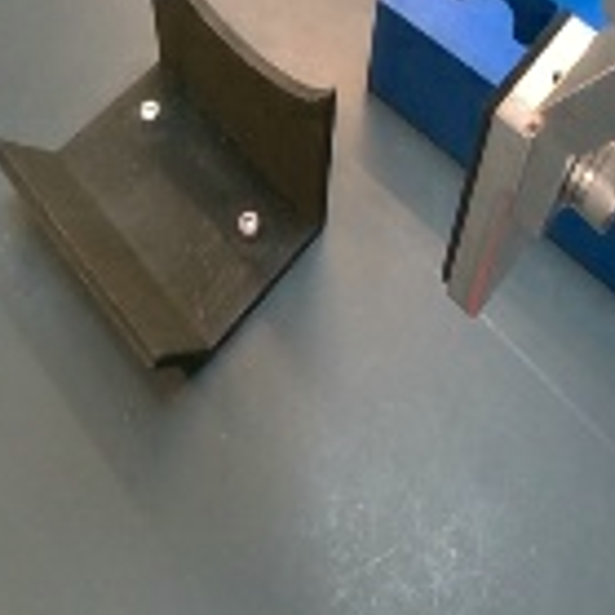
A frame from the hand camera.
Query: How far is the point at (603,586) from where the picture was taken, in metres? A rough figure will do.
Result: It's about 0.29 metres away.
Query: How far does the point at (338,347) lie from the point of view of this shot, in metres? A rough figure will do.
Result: About 0.32 metres from the camera.
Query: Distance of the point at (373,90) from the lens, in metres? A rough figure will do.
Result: It's roughly 0.38 metres from the lens.
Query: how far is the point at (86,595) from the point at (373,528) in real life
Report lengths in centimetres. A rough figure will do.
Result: It's about 12 centimetres.
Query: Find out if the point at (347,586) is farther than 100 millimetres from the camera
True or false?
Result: True.
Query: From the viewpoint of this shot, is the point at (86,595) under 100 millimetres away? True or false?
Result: False.
